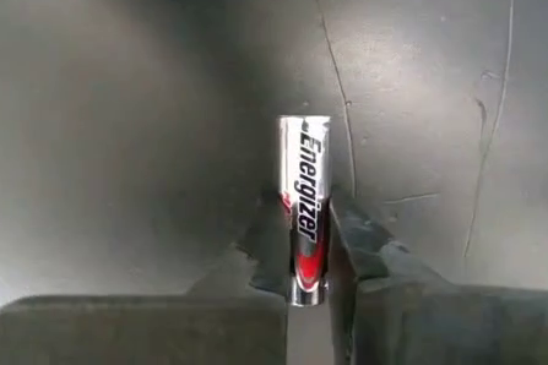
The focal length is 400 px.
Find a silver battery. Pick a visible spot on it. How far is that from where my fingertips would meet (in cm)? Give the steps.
Where the fingertips would meet: pixel (288, 215), depth ≈ 10.9 cm
Silver battery: pixel (304, 175), depth ≈ 9.5 cm
Forward = object depth - fingertip depth = 9.5 - 10.9 = -1.4 cm
Right of the fingertips ≈ 0.3 cm
Down from the fingertips ≈ -1.2 cm
Straight-line distance = sqrt(forward^2 + right^2 + down^2) = sqrt((-1.4)^2 + 0.3^2 + (-1.2)^2) = 1.9 cm
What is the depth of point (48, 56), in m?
0.103
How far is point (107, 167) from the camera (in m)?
0.105
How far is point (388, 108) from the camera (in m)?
0.101
